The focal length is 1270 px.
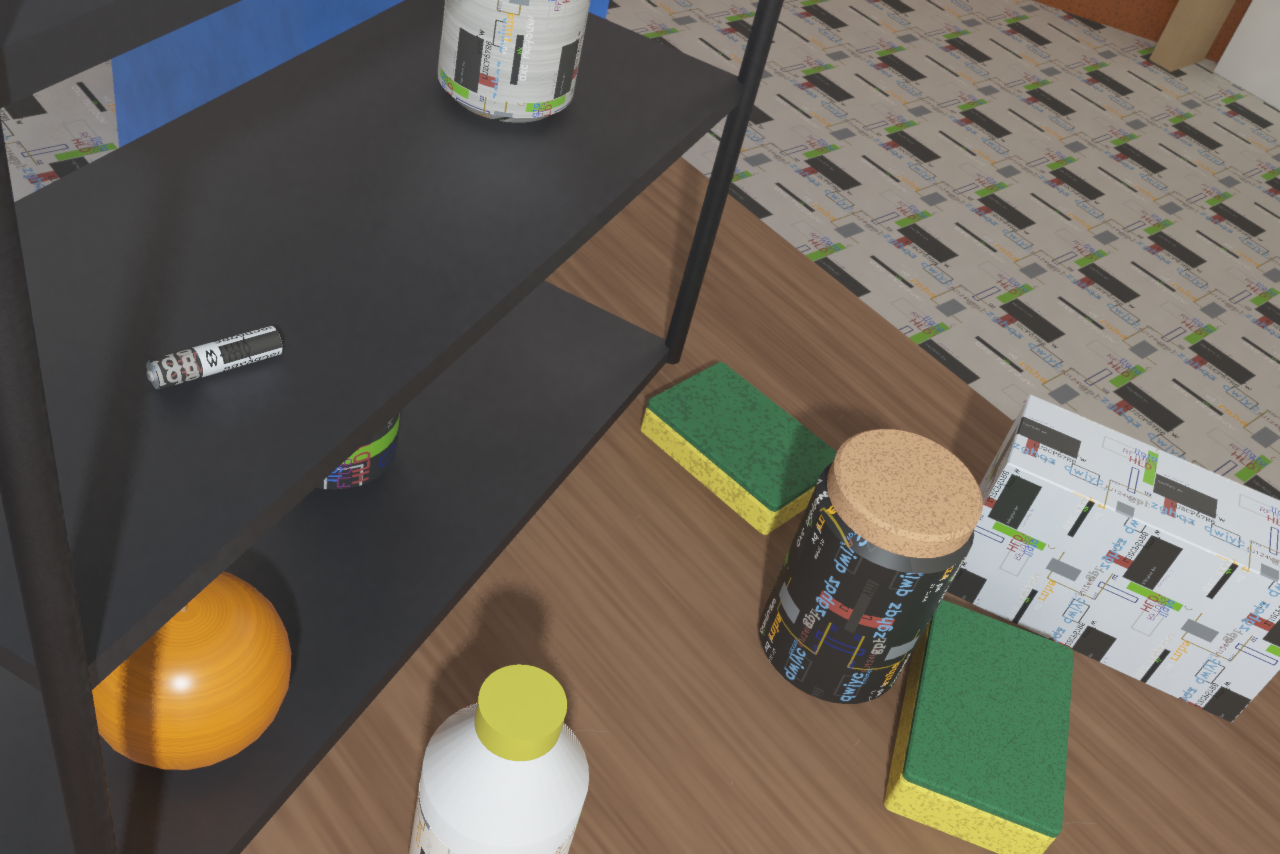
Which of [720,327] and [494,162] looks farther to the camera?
[720,327]

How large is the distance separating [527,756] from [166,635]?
0.516 ft

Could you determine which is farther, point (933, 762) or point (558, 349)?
point (558, 349)

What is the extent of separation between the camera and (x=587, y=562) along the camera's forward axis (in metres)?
0.67

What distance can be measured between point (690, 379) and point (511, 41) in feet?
0.83

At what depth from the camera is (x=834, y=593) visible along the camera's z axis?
0.58m

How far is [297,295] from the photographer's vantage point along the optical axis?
18.67 inches

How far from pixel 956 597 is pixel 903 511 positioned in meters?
0.17

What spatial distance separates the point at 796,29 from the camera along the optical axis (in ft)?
10.25

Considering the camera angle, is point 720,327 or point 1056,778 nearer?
point 1056,778

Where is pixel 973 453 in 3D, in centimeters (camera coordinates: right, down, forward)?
(20.7, 1.6, 79.2)

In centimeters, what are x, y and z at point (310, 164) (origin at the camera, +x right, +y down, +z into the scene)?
(-13.9, -11.1, 53.7)

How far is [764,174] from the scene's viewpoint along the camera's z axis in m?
2.59

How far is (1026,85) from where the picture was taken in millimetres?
3154

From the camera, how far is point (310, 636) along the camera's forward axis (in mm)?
585

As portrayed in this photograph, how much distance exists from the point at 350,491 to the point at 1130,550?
0.40 m

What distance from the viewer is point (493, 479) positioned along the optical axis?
0.68 m

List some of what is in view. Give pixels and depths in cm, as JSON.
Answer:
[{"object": "box", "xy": [1129, 558], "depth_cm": 63.8}, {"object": "sponge", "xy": [984, 733], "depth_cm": 59.5}]
